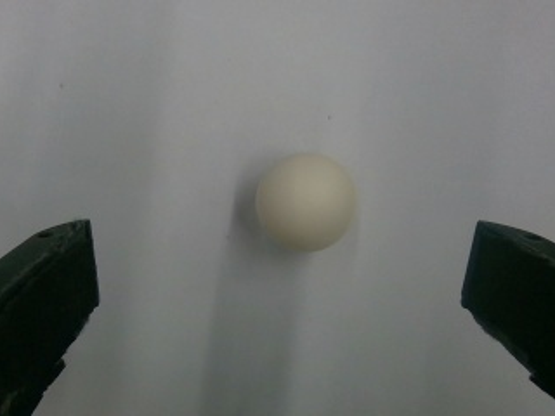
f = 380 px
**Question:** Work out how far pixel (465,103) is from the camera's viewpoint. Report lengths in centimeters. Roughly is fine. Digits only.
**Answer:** 19

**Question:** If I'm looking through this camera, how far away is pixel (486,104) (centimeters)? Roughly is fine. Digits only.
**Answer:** 19

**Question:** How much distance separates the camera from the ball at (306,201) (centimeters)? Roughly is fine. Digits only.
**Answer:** 14

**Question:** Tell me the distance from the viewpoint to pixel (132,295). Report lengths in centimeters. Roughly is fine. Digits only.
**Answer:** 17

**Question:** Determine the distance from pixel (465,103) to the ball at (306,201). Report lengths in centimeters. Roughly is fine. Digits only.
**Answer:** 10

